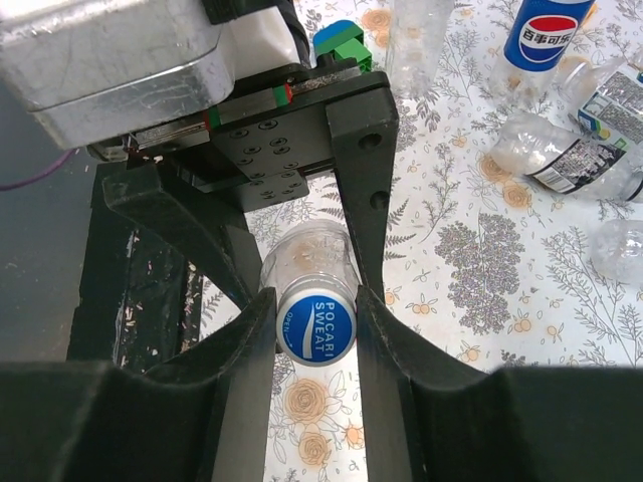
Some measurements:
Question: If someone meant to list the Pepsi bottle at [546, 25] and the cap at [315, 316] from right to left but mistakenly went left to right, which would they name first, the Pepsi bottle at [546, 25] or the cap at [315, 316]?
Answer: The cap

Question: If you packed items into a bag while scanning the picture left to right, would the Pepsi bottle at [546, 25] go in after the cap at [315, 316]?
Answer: Yes

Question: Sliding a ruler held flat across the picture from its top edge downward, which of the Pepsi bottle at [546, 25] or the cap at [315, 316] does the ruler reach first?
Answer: The Pepsi bottle

